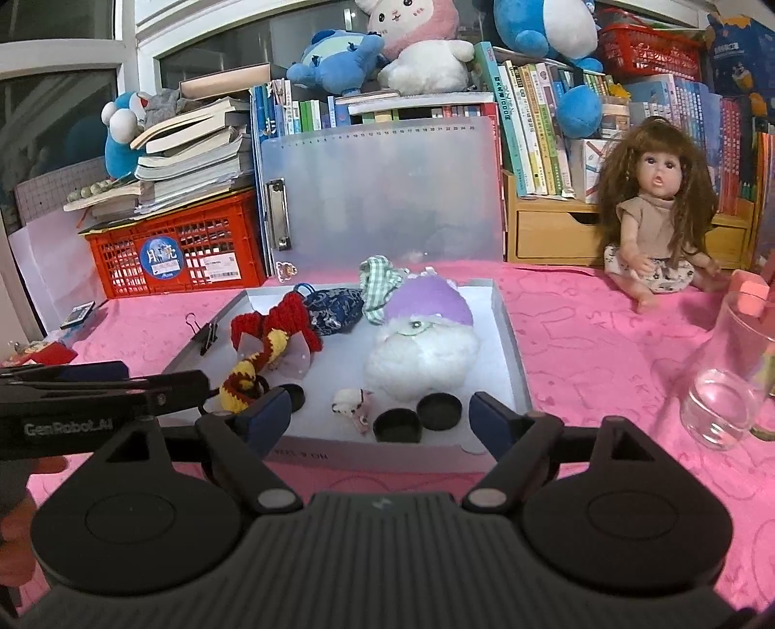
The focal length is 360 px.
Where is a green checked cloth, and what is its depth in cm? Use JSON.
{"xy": [378, 286], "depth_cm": 33.5}
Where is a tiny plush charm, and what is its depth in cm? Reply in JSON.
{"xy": [351, 404], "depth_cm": 25.2}
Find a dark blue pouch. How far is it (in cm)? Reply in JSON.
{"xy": [337, 310], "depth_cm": 34.9}
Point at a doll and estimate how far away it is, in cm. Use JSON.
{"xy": [654, 218], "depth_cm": 36.2}
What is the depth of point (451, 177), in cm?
45.6
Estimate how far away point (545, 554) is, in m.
0.040
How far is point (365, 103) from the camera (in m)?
0.448
